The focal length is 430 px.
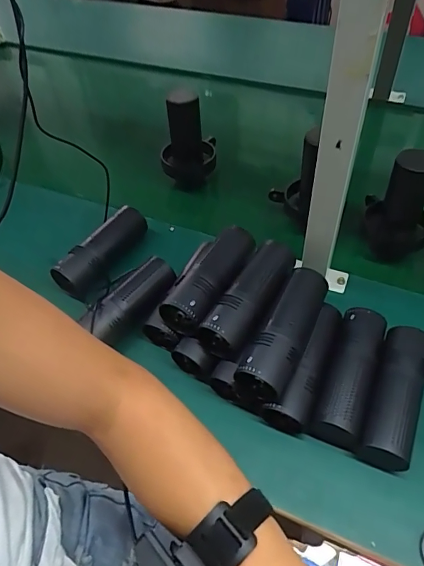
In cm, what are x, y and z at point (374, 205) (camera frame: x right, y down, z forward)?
(25.8, -12.3, 68.6)

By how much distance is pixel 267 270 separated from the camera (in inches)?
21.05

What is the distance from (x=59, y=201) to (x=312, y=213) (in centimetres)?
48.6

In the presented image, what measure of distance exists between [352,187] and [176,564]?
67.4cm

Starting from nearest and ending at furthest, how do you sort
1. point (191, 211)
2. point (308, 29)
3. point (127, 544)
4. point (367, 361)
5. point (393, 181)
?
point (127, 544) → point (367, 361) → point (393, 181) → point (191, 211) → point (308, 29)

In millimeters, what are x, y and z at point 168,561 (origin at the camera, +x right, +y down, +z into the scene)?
(-30, 189, 293)

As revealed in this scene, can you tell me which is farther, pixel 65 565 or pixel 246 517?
pixel 65 565

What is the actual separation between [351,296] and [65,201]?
549mm

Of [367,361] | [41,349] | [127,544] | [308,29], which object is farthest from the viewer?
[308,29]

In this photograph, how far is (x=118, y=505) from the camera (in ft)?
1.592

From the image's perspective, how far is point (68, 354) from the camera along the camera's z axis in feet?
1.002

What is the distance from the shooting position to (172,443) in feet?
1.040

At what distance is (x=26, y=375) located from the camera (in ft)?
0.934

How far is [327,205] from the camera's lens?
1.919 feet

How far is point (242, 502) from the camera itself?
30.1 centimetres

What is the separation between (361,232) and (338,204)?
12.6cm

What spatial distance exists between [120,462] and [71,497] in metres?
0.192

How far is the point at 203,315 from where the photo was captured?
1.715 feet

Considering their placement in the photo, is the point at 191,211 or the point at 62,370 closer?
the point at 62,370

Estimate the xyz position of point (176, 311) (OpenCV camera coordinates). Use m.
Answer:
(-0.045, 0.036, 0.536)

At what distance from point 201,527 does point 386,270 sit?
0.519m

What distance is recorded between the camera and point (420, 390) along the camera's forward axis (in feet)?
1.602

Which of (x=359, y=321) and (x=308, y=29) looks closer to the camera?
(x=359, y=321)
